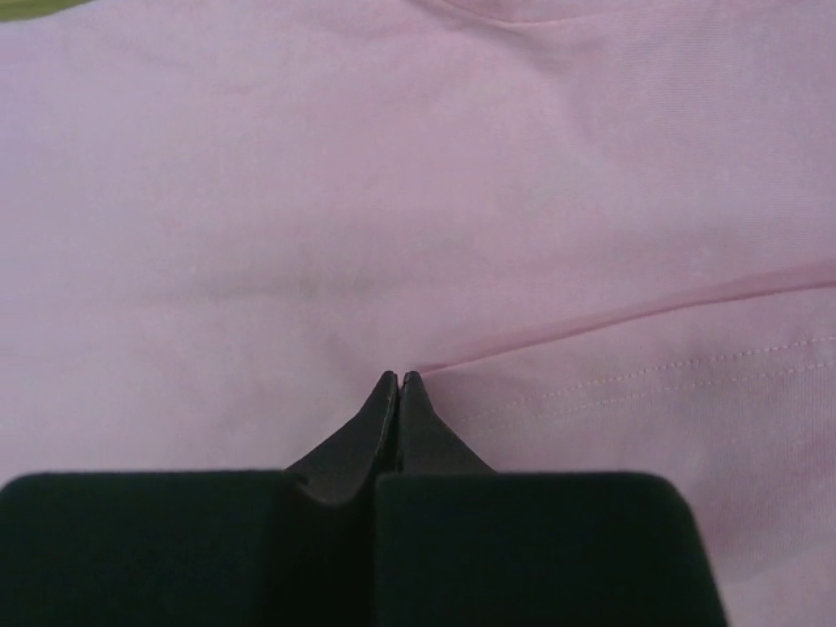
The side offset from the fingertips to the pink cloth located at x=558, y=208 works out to 4.9 cm right.
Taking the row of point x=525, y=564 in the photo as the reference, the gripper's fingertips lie above it.
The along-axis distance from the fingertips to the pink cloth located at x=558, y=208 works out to 4.6 cm.
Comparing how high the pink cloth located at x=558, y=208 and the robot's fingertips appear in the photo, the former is higher.
